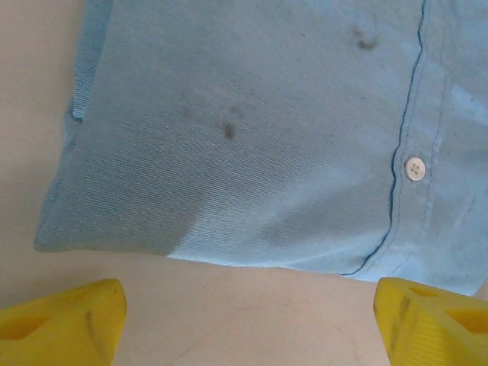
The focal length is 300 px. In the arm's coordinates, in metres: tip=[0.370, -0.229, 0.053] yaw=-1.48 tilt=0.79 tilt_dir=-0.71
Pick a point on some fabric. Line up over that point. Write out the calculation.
Fabric: pixel (241, 133)
Going straight down, the gripper lands at: (200, 274)
Offset right in the image ≈ 0.006 m
Offset up in the image ≈ 0.055 m
Image right, in the arm's axes = (cos(yaw), sin(yaw)) = (cos(-1.48), sin(-1.48)) = (0.091, -0.996)
Image up, in the arm's axes = (-sin(yaw), cos(yaw)) = (0.996, 0.091)
Move = offset right * image right + offset up * image up = 0.006 * (0.091, -0.996) + 0.055 * (0.996, 0.091) = (0.055, -0.001) m
Goal = tip + move = (0.370, -0.229) + (0.055, -0.001) = (0.425, -0.230) m
Length of the move = sqrt(0.055^2 + (-0.001)^2) = 0.055 m
Lined up to begin with (within 0.02 m)? 0.055 >= 0.02, so no
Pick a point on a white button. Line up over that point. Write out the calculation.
White button: pixel (414, 167)
Going straight down, the gripper lands at: (200, 274)
Offset right in the image ≈ 0.108 m
Offset up in the image ≈ 0.046 m
Image right, in the arm's axes = (cos(yaw), sin(yaw)) = (cos(-1.48), sin(-1.48)) = (0.091, -0.996)
Image up, in the arm's axes = (-sin(yaw), cos(yaw)) = (0.996, 0.091)
Move = offset right * image right + offset up * image up = 0.108 * (0.091, -0.996) + 0.046 * (0.996, 0.091) = (0.056, -0.103) m
Goal = tip + move = (0.370, -0.229) + (0.056, -0.103) = (0.426, -0.332) m
Length of the move = sqrt(0.056^2 + (-0.103)^2) = 0.117 m
Lined up to begin with (within 0.02 m)? 0.117 >= 0.02, so no
